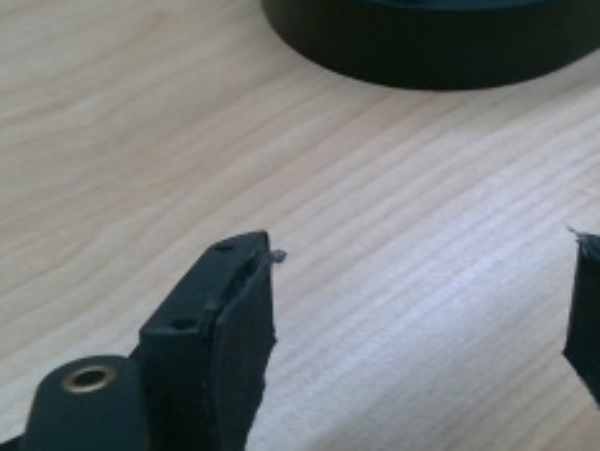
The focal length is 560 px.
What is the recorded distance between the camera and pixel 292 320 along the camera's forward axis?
0.14 metres

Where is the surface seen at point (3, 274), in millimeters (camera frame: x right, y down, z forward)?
(-82, 14, 166)

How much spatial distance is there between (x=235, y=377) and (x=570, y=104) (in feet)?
0.49

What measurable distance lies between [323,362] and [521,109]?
108mm

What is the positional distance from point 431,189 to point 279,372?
7.0cm

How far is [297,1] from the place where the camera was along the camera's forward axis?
193mm

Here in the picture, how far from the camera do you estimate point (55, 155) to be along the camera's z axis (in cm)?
19.4

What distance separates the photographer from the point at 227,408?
7.9 centimetres

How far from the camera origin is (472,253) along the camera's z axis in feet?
0.48

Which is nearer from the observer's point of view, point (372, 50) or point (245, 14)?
point (372, 50)

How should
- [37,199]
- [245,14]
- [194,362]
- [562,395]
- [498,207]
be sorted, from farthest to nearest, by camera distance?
[245,14], [37,199], [498,207], [562,395], [194,362]

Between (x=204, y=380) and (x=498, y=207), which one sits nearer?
(x=204, y=380)

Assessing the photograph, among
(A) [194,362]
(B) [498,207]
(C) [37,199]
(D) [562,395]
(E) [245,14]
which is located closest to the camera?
(A) [194,362]

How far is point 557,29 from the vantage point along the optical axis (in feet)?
0.57

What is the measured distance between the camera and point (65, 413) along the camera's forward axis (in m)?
0.07

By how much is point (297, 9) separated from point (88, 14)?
9.9 cm

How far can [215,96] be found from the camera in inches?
7.95

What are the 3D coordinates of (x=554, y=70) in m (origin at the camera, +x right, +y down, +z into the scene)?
(0.089, -0.054, 0.187)

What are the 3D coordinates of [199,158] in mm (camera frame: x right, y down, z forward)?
(-31, -21, 184)

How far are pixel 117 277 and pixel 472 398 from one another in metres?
0.10

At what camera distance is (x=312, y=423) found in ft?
0.41

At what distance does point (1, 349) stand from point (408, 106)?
138mm
